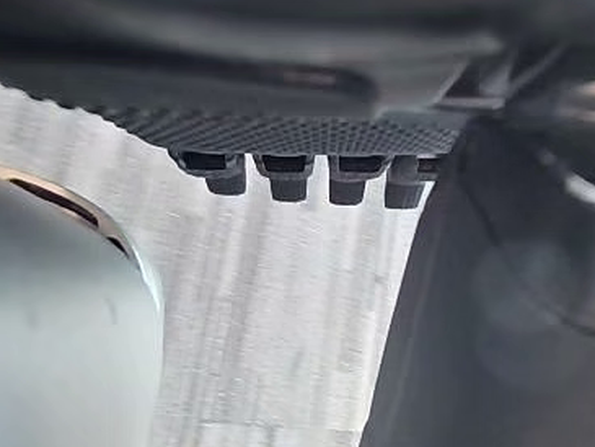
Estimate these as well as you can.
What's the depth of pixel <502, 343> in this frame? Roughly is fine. About 2 inches.
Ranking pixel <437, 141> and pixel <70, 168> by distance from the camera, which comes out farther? Pixel <70, 168>.
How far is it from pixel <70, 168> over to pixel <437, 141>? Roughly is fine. About 20 inches.
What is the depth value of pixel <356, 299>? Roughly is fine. About 25 inches.
